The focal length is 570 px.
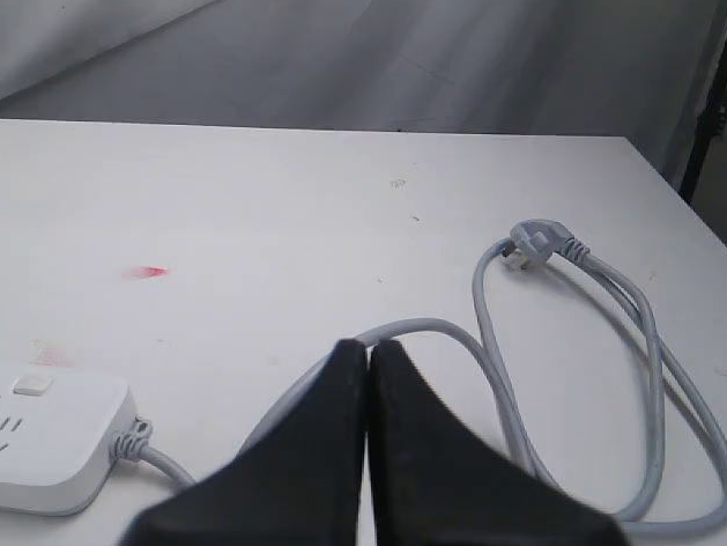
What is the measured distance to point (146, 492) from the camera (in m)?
0.291

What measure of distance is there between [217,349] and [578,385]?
230mm

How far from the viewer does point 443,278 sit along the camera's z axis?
1.465ft

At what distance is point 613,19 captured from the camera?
0.865 meters

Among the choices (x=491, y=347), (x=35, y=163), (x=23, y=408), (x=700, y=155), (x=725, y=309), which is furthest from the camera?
(x=700, y=155)

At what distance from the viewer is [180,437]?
31.8 centimetres

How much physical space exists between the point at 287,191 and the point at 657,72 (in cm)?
69.4

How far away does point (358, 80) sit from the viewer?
0.913 meters

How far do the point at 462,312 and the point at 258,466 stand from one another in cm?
35.5

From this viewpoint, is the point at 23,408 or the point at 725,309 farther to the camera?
the point at 725,309

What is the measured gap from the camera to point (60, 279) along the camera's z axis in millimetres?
427

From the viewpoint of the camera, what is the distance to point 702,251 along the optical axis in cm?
49.0

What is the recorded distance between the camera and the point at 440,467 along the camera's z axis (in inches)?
2.76

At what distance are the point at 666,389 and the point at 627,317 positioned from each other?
2.64 inches

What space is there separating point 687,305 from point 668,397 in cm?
10.3

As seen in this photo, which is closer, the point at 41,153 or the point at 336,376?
the point at 336,376

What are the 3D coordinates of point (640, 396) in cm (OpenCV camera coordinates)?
(17.0, 7.5, 35.7)

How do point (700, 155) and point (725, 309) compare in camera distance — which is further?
point (700, 155)

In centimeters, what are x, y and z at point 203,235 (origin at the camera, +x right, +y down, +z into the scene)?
(-13.6, -3.2, 48.3)

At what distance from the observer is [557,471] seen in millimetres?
312

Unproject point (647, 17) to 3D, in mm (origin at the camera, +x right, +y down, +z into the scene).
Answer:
(432, -388, 864)

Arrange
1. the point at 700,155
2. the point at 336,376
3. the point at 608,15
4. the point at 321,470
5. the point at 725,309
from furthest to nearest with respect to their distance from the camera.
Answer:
the point at 700,155, the point at 608,15, the point at 725,309, the point at 336,376, the point at 321,470

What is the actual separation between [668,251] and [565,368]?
0.190 meters
